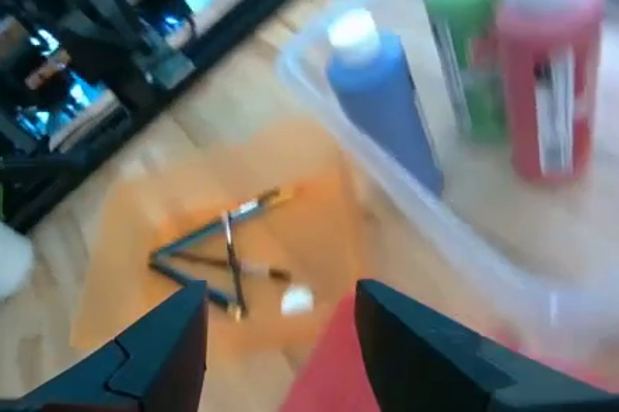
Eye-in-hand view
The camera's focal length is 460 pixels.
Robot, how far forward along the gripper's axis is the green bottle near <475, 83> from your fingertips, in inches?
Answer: about 10 inches
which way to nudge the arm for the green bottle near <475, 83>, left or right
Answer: right
